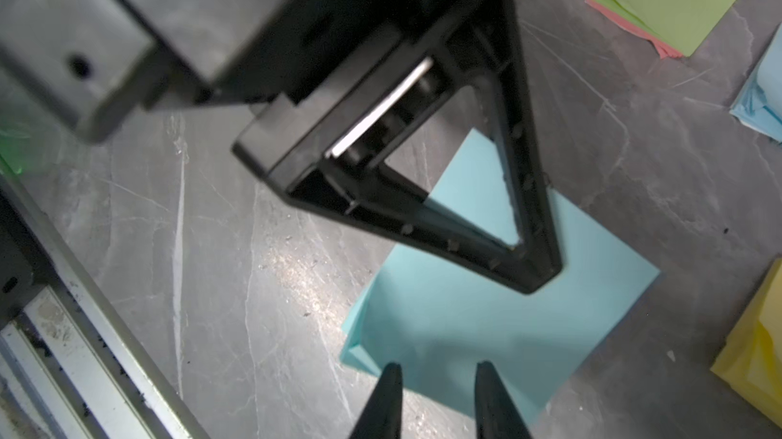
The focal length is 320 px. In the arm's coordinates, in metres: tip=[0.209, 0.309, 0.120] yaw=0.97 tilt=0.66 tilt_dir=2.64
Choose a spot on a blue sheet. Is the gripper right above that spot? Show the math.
Blue sheet: at (434, 319)
Going straight down, the gripper lands at: (433, 367)
Gap right in the picture ≈ 0.001 m
Gap up in the picture ≈ 0.015 m
Picture right, in the arm's axes = (cos(yaw), sin(yaw)) = (cos(0.97), sin(0.97)) = (0.565, 0.825)
Picture up, in the arm's axes = (-sin(yaw), cos(yaw)) = (-0.825, 0.565)
Move = gap right × picture right + gap up × picture up = 0.001 × (0.565, 0.825) + 0.015 × (-0.825, 0.565) = (-0.012, 0.009) m
Target = tip + move = (0.209, 0.309) + (-0.012, 0.009) = (0.197, 0.318) m
Length of the move = √((-0.012)² + 0.009²) = 0.015 m
Lined up (within 0.02 m)? 0.015 < 0.02, so yes
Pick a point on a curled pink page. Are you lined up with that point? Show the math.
Curled pink page: at (665, 49)
Going straight down, the gripper lands at: (433, 367)
Gap right in the picture ≈ 0.144 m
Gap up in the picture ≈ 0.162 m
Picture right, in the arm's axes = (cos(yaw), sin(yaw)) = (cos(0.97), sin(0.97)) = (0.565, 0.825)
Picture up, in the arm's axes = (-sin(yaw), cos(yaw)) = (-0.825, 0.565)
Move = gap right × picture right + gap up × picture up = 0.144 × (0.565, 0.825) + 0.162 × (-0.825, 0.565) = (-0.052, 0.210) m
Target = tip + move = (0.209, 0.309) + (-0.052, 0.210) = (0.157, 0.519) m
Length of the move = √((-0.052)² + 0.210²) = 0.216 m
Lined up (within 0.02 m)? 0.216 ≥ 0.02, so no
